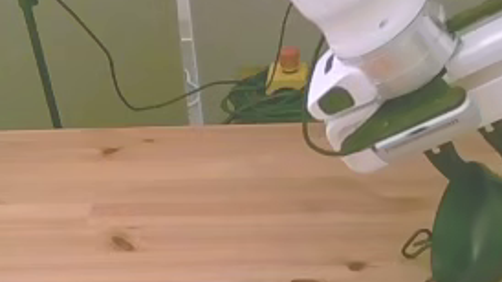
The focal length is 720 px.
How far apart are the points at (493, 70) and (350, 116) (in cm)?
11.7
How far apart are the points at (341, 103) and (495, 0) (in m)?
0.14
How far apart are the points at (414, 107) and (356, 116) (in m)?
0.05
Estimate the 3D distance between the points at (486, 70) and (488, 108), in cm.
3.6
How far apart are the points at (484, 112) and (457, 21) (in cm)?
8.0
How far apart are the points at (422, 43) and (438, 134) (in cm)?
10.2
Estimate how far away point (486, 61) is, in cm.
54.4
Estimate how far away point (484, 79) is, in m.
0.56
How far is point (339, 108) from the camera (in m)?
0.58
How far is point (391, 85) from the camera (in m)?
0.54
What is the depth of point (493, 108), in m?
0.57
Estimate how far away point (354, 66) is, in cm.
54.6
